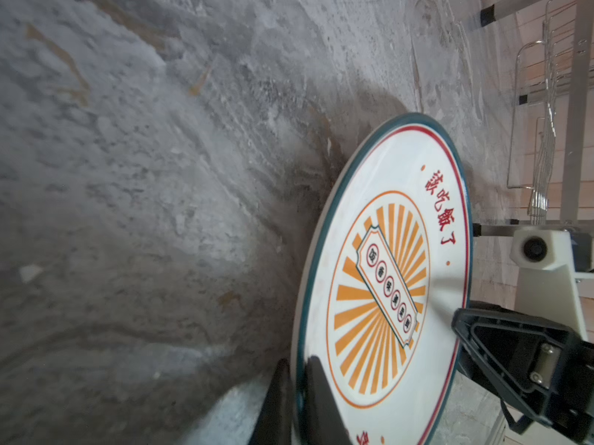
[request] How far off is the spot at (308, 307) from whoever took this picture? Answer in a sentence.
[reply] The camera is 86 mm from the spot at (308, 307).
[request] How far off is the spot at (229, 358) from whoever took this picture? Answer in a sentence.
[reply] The camera is 91 mm from the spot at (229, 358).
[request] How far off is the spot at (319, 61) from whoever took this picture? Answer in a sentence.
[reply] The camera is 116 mm from the spot at (319, 61).
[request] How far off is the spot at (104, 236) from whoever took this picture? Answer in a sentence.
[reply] The camera is 66 mm from the spot at (104, 236).
